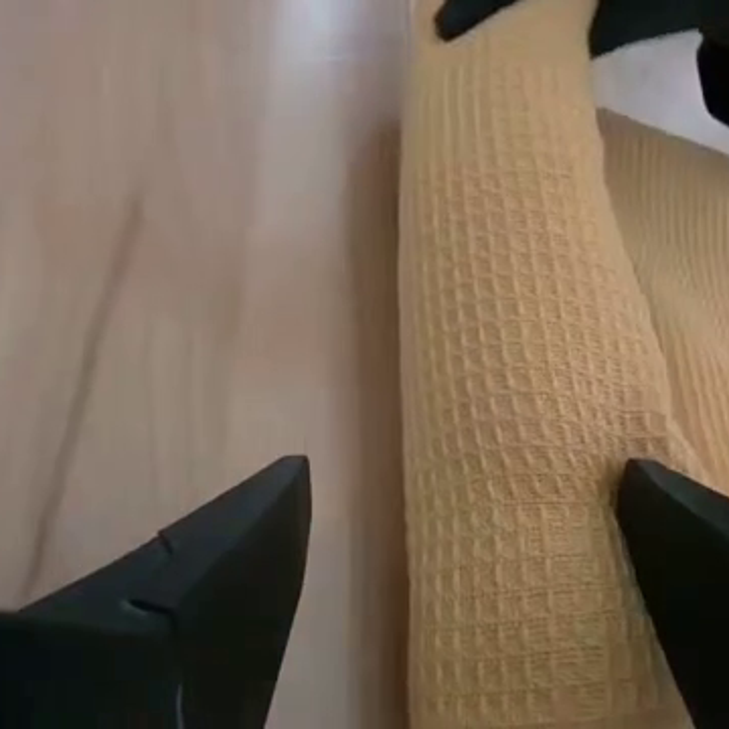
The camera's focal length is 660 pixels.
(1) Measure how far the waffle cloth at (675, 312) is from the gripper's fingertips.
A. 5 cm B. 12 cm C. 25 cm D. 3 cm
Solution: B
